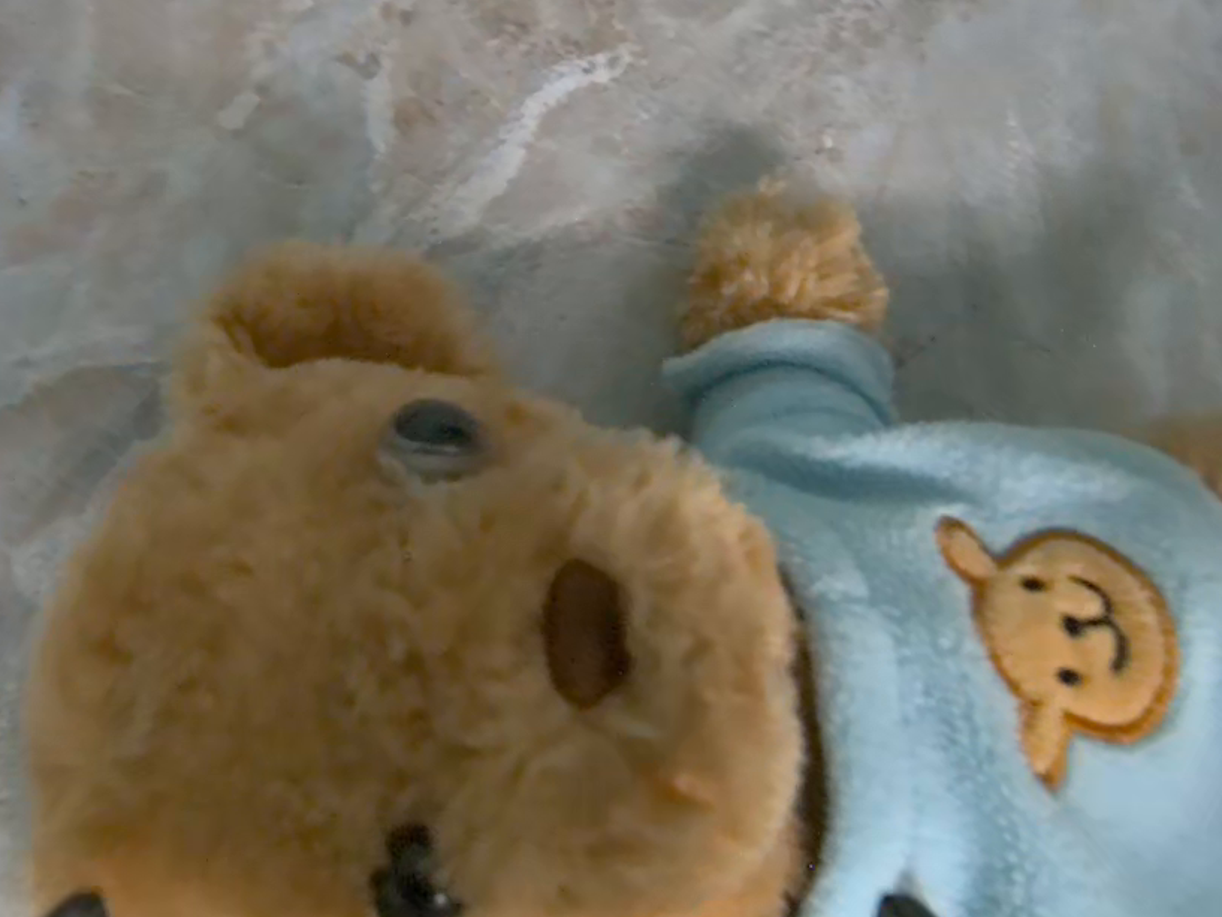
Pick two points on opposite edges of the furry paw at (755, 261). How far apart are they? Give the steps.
Actual span ≈ 3.8 cm
Edge pixels: (693, 267), (866, 251)
Apparent span = sqrt((866 - 693)^2 + (267 - 251)^2) = 174 px
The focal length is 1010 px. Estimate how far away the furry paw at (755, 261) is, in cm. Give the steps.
Depth = focal length * actual span / apparent span = 1010 * 3.8 / 174 = 22.1 cm
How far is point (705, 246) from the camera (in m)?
0.238
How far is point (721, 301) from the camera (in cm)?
22.6
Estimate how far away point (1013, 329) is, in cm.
27.2
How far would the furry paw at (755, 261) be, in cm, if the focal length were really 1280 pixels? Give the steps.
Depth = focal length * actual span / apparent span = 1280 * 3.8 / 174 = 28.0 cm
